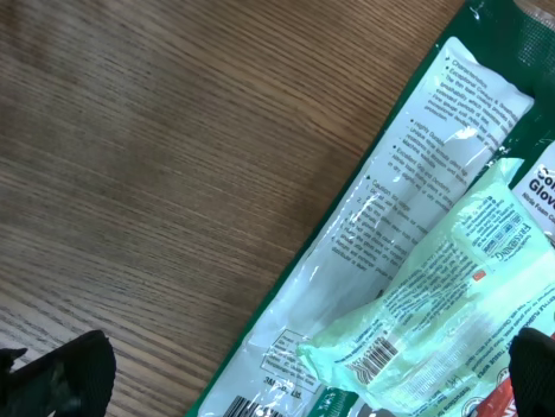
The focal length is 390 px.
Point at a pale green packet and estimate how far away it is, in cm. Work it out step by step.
Pixel: (414, 351)
Edge pixels: (362, 399), (542, 231)
Size in pixels = √((542 − 362)² + (399 − 231)²) = 246 px
Actual size ≈ 10.6 cm
Distance = focal length × actual size / size in pixels = 390 × 10.6 / 246 = 16.8 cm
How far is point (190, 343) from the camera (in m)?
0.189
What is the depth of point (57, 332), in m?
0.180
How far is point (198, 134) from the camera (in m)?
0.181
